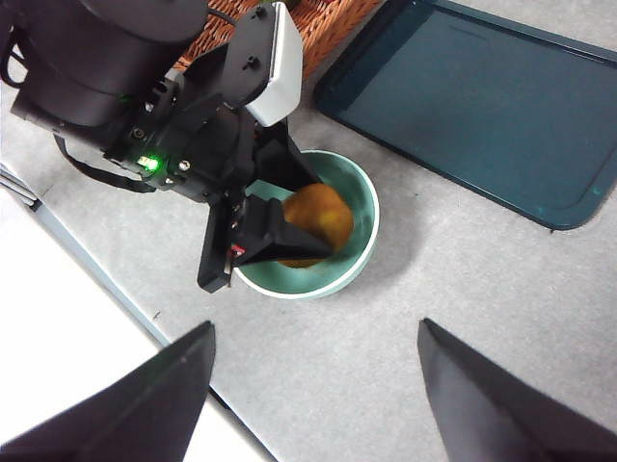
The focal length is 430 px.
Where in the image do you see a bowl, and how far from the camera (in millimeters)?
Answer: (363, 206), 344 mm
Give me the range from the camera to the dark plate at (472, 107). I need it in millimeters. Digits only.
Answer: 378
